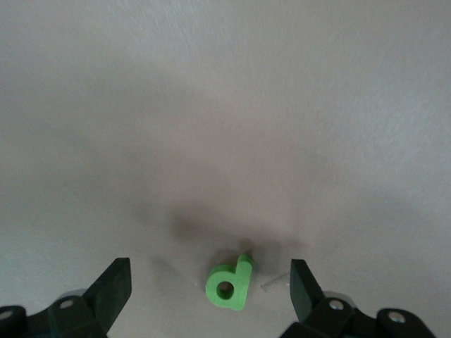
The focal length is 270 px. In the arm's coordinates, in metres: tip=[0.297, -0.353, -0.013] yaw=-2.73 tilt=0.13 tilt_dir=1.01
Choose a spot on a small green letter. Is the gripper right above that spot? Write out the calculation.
Small green letter: at (232, 284)
Where the gripper would land: (210, 275)
Gap right in the image ≈ 0.014 m
Gap up in the image ≈ -0.001 m
Image right, in the arm's axes = (cos(yaw), sin(yaw)) = (cos(-2.73), sin(-2.73)) = (-0.916, -0.400)
Image up, in the arm's axes = (-sin(yaw), cos(yaw)) = (0.400, -0.916)
Move = gap right * image right + gap up * image up = 0.014 * (-0.916, -0.400) + (-0.001) * (0.400, -0.916) = (-0.013, -0.005) m
Goal = tip + move = (0.297, -0.353) + (-0.013, -0.005) = (0.284, -0.358) m
Length of the move = sqrt((-0.013)^2 + (-0.005)^2) = 0.014 m
Lined up (within 0.02 m)? 0.014 < 0.02, so yes
